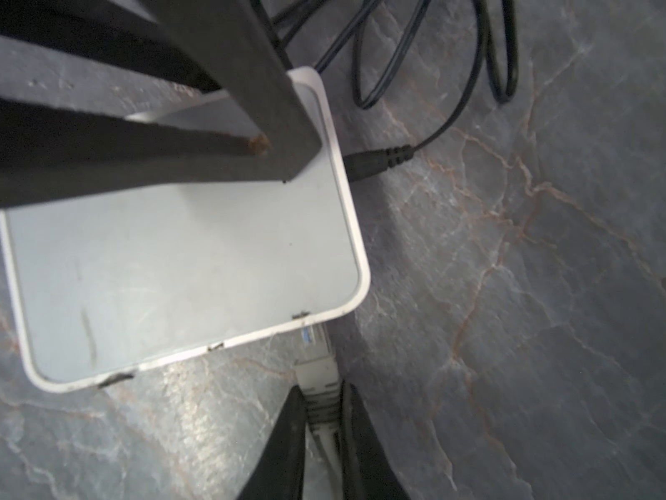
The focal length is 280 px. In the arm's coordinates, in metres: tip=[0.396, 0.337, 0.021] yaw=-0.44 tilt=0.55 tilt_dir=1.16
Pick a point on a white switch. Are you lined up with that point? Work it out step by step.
White switch: at (176, 268)
Spot straight below the gripper: (317, 400)
Gap right in the picture: about -0.041 m
Gap up in the picture: about 0.042 m
Picture right, in the arm's axes = (cos(yaw), sin(yaw)) = (cos(-0.44), sin(-0.44)) = (0.905, -0.426)
Picture up, in the arm's axes = (-sin(yaw), cos(yaw)) = (0.426, 0.905)
Move = gap right * picture right + gap up * picture up = -0.041 * (0.905, -0.426) + 0.042 * (0.426, 0.905) = (-0.019, 0.055) m
Goal = tip + move = (0.396, 0.337) + (-0.019, 0.055) = (0.377, 0.392) m
Length of the move = sqrt((-0.019)^2 + 0.055^2) = 0.058 m
Lined up (within 0.02 m)? 0.058 >= 0.02, so no
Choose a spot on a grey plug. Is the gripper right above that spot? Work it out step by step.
Grey plug: at (316, 368)
Spot straight below the gripper: (317, 400)
Gap right in the picture: about 0.001 m
Gap up in the picture: about 0.013 m
Picture right, in the arm's axes = (cos(yaw), sin(yaw)) = (cos(-0.44), sin(-0.44)) = (0.905, -0.426)
Picture up, in the arm's axes = (-sin(yaw), cos(yaw)) = (0.426, 0.905)
Move = gap right * picture right + gap up * picture up = 0.001 * (0.905, -0.426) + 0.013 * (0.426, 0.905) = (0.006, 0.011) m
Goal = tip + move = (0.396, 0.337) + (0.006, 0.011) = (0.402, 0.348) m
Length of the move = sqrt(0.006^2 + 0.011^2) = 0.013 m
Lined up (within 0.02 m)? 0.013 < 0.02, so yes
